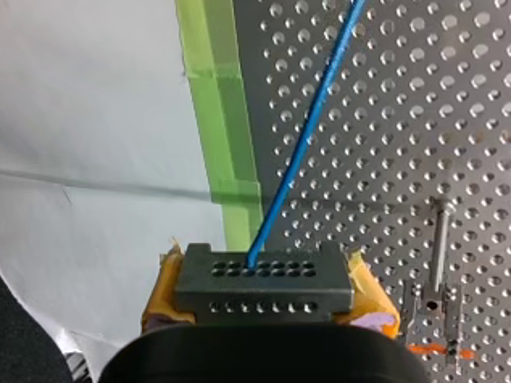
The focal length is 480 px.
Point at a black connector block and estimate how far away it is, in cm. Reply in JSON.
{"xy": [265, 282], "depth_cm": 11.4}
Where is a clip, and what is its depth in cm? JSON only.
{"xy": [439, 266], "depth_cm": 30.8}
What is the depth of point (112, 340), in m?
0.64
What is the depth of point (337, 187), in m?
0.41
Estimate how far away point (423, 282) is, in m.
0.41
